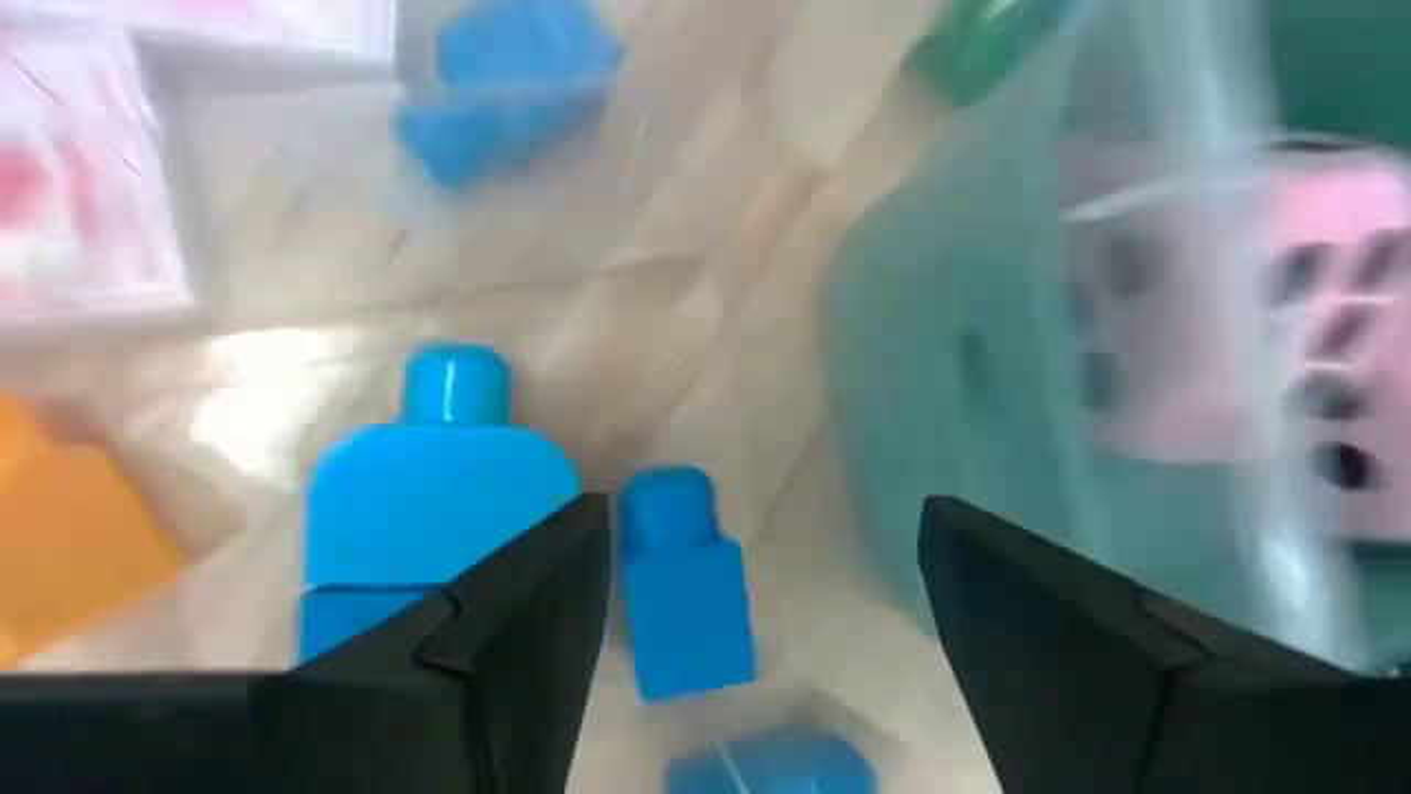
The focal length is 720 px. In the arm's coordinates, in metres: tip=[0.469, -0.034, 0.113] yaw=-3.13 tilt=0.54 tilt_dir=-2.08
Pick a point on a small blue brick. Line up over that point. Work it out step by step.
Small blue brick: at (684, 587)
Where the gripper would land: (663, 510)
Offset right in the image ≈ 0.006 m
Offset up in the image ≈ -0.020 m
Image right, in the arm's axes = (cos(yaw), sin(yaw)) = (cos(-3.13), sin(-3.13)) = (-1.000, -0.012)
Image up, in the arm's axes = (-sin(yaw), cos(yaw)) = (0.012, -1.000)
Move = offset right · image right + offset up · image up = 0.006 · (-1.000, -0.012) + (-0.020) · (0.012, -1.000) = (-0.006, 0.020) m
Goal = tip + move = (0.469, -0.034) + (-0.006, 0.020) = (0.463, -0.014) m
Distance to move = √((-0.006)² + 0.020²) = 0.021 m
Lined up before the move (within 0.02 m)? 0.021 ≥ 0.02, so no
